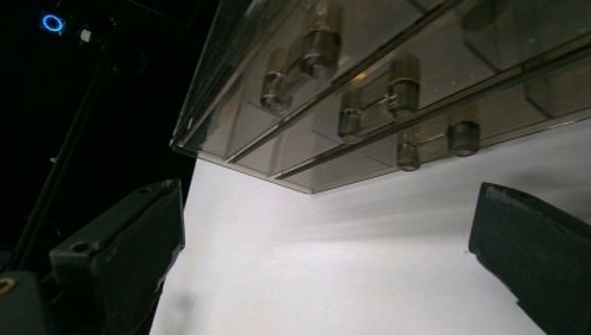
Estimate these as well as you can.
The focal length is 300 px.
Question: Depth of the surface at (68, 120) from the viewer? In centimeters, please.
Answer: 106.0 cm

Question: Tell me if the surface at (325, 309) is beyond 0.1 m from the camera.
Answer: Yes

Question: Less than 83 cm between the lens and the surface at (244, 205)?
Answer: Yes

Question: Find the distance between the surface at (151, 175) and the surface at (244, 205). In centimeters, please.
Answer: 95.9 cm

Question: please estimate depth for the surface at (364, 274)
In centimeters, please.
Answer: 16.1 cm

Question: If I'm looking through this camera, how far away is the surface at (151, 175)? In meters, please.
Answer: 1.168 m

